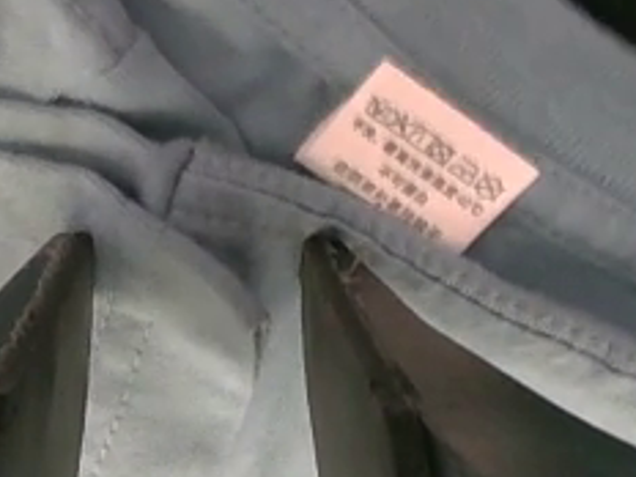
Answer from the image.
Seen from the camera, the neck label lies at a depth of 14 cm.
